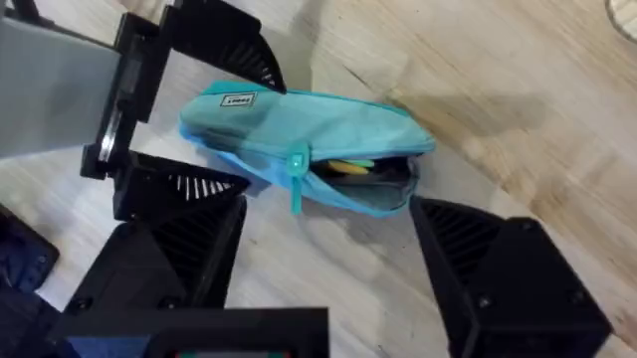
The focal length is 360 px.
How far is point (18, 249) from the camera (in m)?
0.441
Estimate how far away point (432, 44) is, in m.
0.351
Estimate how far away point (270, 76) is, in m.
0.280
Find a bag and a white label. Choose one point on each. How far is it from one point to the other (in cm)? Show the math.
Bag: pixel (297, 134), depth ≈ 30.2 cm
White label: pixel (240, 99), depth ≈ 34.3 cm
Offset across the image ≈ 6.8 cm
Depth offset = 34.3 − 30.2 = 4.1 cm
Total distance = √(offset across the image² + depth offset²) = √(6.8² + 4.1²) = 7.9 cm
